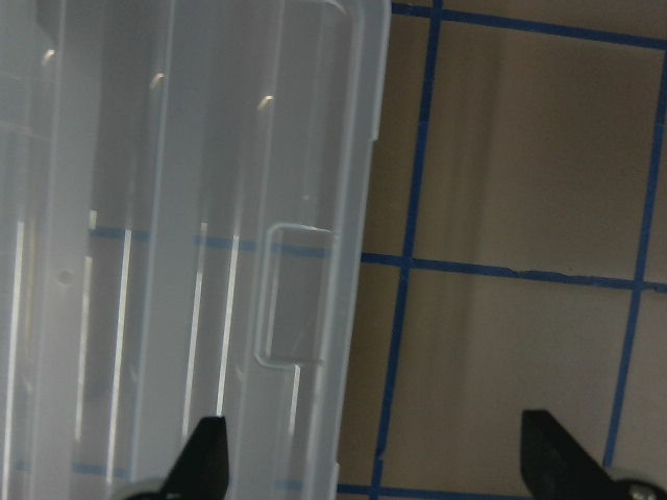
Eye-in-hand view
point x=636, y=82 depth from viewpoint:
46.7 centimeters
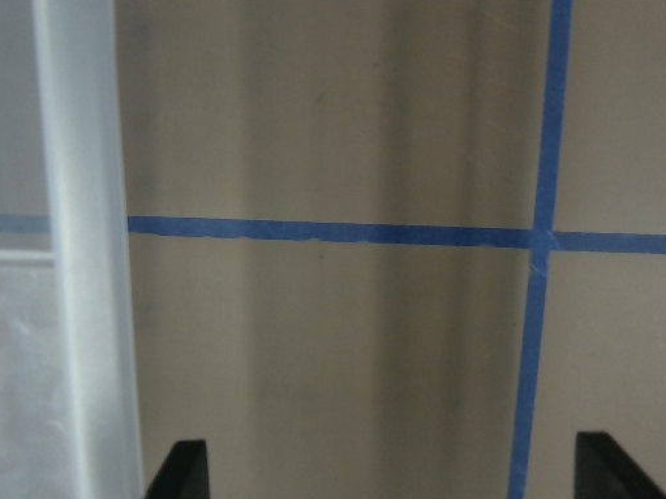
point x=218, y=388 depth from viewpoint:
33.0 centimeters
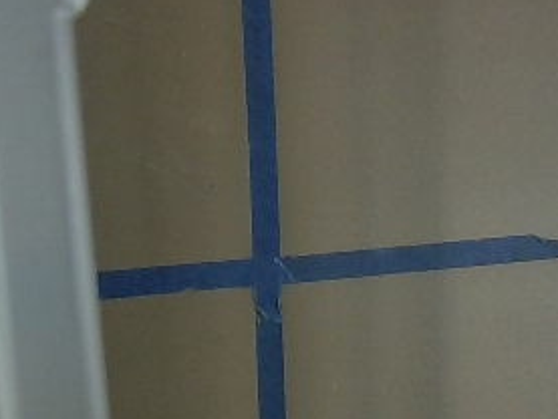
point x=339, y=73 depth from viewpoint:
32.3 centimeters
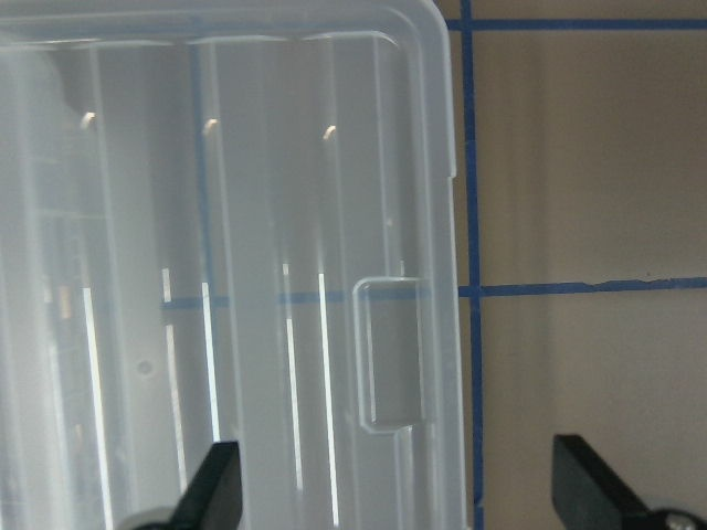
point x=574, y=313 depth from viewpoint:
47.5 centimeters
